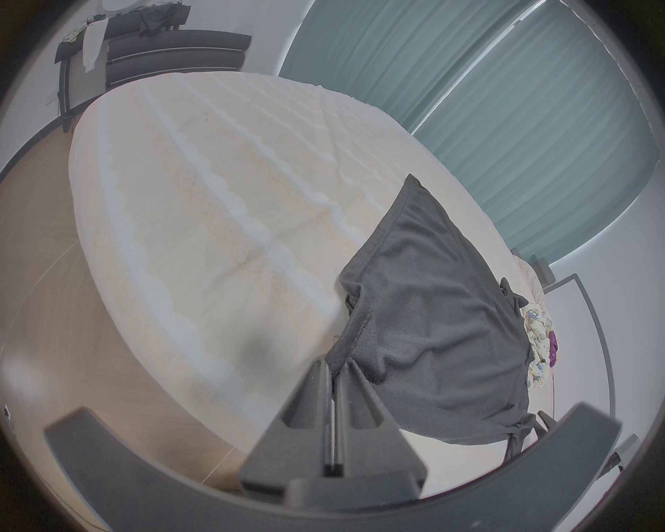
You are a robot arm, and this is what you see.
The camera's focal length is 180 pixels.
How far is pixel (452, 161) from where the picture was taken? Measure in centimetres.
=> Looks like 115.4cm.
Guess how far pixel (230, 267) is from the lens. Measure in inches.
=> I'd say 4.0in.
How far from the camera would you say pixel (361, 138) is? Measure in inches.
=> About 13.8in.
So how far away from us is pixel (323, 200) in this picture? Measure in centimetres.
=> Pixel (323, 200) sits about 17.4cm away.
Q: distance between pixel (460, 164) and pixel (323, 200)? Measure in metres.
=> I'd say 1.600m.
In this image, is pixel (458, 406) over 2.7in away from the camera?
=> yes
